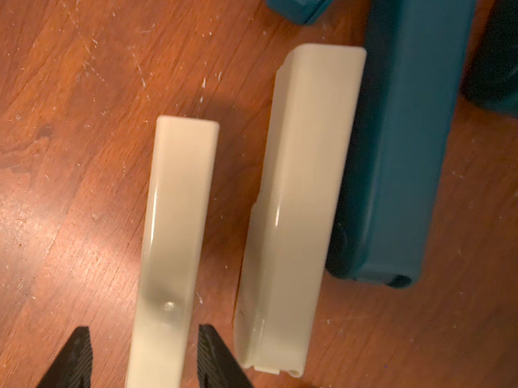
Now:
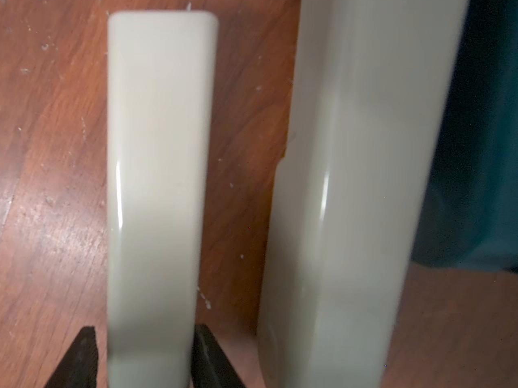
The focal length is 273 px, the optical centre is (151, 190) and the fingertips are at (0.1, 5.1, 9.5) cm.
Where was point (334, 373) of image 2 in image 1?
[278, 344]
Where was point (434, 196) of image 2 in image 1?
[341, 234]
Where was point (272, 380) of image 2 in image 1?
[241, 349]
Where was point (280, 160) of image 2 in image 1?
[254, 204]
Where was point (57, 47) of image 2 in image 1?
[112, 113]
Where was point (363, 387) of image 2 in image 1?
[296, 355]
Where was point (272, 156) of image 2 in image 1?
[249, 200]
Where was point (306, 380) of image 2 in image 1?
[261, 350]
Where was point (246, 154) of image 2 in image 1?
[232, 197]
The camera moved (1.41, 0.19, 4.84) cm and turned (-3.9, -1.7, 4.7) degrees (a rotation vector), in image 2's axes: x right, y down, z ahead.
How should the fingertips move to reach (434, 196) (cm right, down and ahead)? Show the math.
Match in image 1: (341, 234)
Lens distortion: small
With the camera's turn undone = (341, 234) rotated by (3.9, 1.7, -4.7) degrees = (354, 200)
Parallax in x = 354 - 434 = -80 px
Pixels from centre = 354 - 151 = 203 px
Depth = (focal length * move right - pixels from centre * move ahead) / parallax = (273 * 1.41 - 203 * 4.84) / (-80) = (384.93 - 982.52) / (-80) = -597.59 / (-80) = 7.5 cm
Right of the camera = (x - centre x) * depth / focal length = (434 - 151) * 7.5 / 273 = 7.8 cm
Down from the camera = (y - centre y) * depth / focal length = (196 - 190) * 7.5 / 273 = 0.2 cm
Offset = (right, down, depth) - fingertips = (7.8, 0.2, 7.5) - (0.1, 5.1, 9.5) = (7.7, -4.9, -2.0) cm
Between the fingers? no
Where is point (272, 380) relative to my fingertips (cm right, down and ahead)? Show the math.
Match in image 1: (241, 349)
Lens distortion: small
With the camera's turn undone = (241, 349) rotated by (3.9, 1.7, -4.7) degrees = (258, 319)
Parallax in y = 319 - 380 = -61 px
Pixels from centre = 319 - 190 = 129 px
Depth = (focal length * move down - pixels from centre * move ahead) / parallax = (273 * 0.19 - 129 * 4.84) / (-61) = (51.87 - 624.36) / (-61) = -572.49 / (-61) = 9.4 cm
Right of the camera: about 4.2 cm
Down from the camera: about 6.1 cm
Offset = (right, down, depth) - fingertips = (4.2, 6.1, 9.4) - (0.1, 5.1, 9.5) = (4.1, 1.0, -0.1) cm
Between the fingers? maybe
